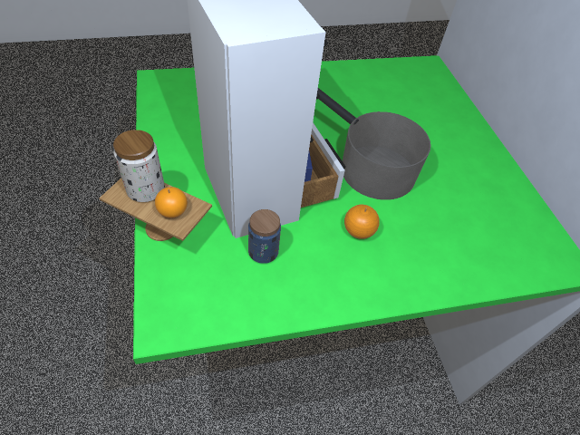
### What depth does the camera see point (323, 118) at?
Approximately 50.3 inches.

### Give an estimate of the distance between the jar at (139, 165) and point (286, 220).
Around 13.7 inches.

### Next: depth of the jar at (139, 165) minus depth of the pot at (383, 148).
-14.9 inches.

